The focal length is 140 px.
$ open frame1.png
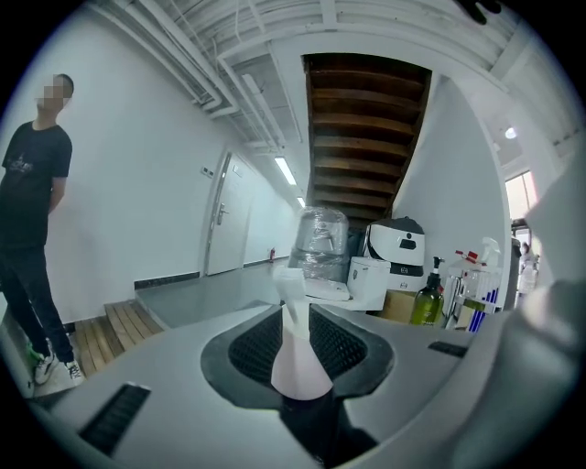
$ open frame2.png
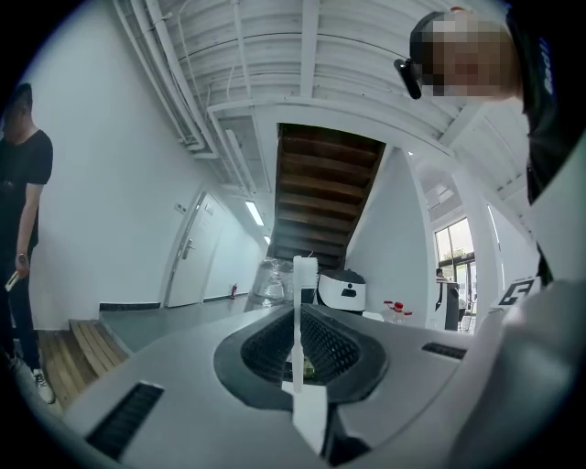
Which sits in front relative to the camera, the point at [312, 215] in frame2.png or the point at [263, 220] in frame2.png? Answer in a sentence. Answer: That's the point at [312, 215] in frame2.png.
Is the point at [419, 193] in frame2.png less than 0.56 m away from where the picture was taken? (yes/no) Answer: no
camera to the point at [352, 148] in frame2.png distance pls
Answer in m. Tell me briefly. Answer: About 1.41 m.
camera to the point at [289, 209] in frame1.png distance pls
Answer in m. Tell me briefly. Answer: Looks like 5.00 m.
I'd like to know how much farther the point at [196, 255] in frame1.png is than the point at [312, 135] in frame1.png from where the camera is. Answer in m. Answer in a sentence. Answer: The point at [196, 255] in frame1.png is farther by 0.24 m.
